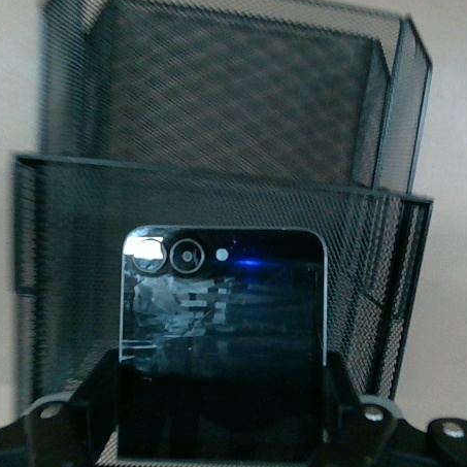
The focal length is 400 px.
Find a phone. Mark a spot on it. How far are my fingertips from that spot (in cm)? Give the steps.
Where the fingertips would meet: pixel (226, 367), depth ≈ 16.4 cm
Phone: pixel (224, 303), depth ≈ 14.8 cm
Forward = object depth − fingertip depth = 14.8 − 16.4 = -1.6 cm
Right of the fingertips ≈ 0.0 cm
Down from the fingertips ≈ -3.0 cm
Straight-line distance = √(forward² + right² + down²) = √((-1.6)² + 0.0² + (-3.0)²) = 3.4 cm
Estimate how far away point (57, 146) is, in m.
0.26
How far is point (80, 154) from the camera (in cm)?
31.3
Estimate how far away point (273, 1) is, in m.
0.36
